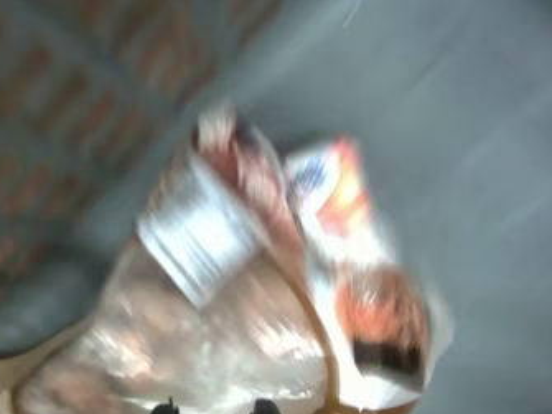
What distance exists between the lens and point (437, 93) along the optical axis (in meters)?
0.255

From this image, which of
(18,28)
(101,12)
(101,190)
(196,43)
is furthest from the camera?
(101,190)

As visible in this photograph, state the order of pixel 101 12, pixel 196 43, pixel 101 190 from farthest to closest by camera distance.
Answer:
pixel 101 190 > pixel 196 43 > pixel 101 12

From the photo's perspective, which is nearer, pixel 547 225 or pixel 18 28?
pixel 18 28

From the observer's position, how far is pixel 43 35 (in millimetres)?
135

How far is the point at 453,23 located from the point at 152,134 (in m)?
0.141

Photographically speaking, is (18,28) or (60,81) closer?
(18,28)

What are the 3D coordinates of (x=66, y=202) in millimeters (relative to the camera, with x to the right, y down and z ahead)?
(-90, -2, 220)

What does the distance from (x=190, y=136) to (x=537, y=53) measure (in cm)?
15.3

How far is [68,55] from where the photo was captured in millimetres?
149

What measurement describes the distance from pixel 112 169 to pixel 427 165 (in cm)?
14.0

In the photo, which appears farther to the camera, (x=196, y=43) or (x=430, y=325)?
(x=430, y=325)

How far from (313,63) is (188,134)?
0.066 meters

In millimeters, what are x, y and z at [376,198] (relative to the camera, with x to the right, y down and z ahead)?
(44, -3, 255)

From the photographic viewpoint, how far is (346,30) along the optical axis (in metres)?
0.256

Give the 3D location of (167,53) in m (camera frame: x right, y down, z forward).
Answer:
(-0.039, -0.055, 0.191)

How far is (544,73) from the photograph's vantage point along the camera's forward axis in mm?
252

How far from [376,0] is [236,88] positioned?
0.073 metres

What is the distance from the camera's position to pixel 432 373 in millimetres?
253

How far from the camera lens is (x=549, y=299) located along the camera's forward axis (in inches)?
9.86

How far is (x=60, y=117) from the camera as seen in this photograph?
0.554 feet

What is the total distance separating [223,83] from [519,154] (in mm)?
133

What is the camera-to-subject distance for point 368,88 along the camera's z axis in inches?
10.07
